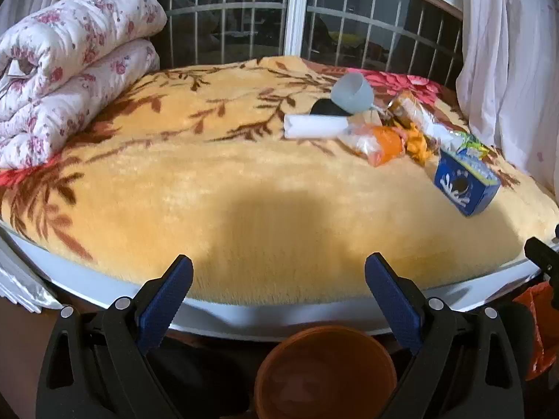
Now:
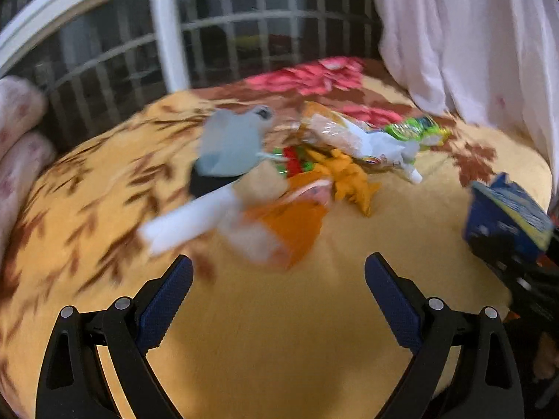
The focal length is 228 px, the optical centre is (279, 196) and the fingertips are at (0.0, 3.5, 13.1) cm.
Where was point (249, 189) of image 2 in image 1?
[363, 119]
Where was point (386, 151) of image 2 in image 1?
[441, 136]
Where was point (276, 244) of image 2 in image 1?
[378, 147]
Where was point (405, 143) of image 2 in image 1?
[454, 136]
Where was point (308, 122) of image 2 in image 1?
[402, 101]
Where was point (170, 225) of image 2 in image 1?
[306, 121]
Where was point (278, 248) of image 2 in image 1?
[378, 150]
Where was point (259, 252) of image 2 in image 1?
[367, 147]
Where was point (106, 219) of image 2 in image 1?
[235, 111]
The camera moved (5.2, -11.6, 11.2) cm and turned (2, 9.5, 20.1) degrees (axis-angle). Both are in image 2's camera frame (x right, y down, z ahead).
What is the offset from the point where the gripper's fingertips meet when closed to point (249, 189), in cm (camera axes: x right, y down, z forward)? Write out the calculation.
Same point in image 1: (363, 119)
Lens distortion: too large to triangulate
Depth ≈ 19.2 cm
Right of the camera = (x - centre x) · depth / focal length = (249 - 279) · 19.2 / 228 = -2.5 cm
Down from the camera = (y - centre y) · depth / focal length = (189 - 196) · 19.2 / 228 = -0.6 cm
Offset = (right, down, depth) - fingertips = (-2.5, -0.6, 19.2) - (0.0, 3.5, 13.1) = (-2.5, -4.1, 6.1) cm
Is that point where the fingertips would close? no
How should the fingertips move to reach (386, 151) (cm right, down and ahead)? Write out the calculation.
Same point in image 1: (441, 136)
Lens distortion: too large to triangulate
Depth ≈ 22.6 cm
Right of the camera ≈ 11.7 cm
Down from the camera ≈ -5.0 cm
Offset = (right, down, depth) - fingertips = (11.7, -5.0, 22.6) - (0.0, 3.5, 13.1) = (11.7, -8.5, 9.5) cm
Is that point where the fingertips would close? no
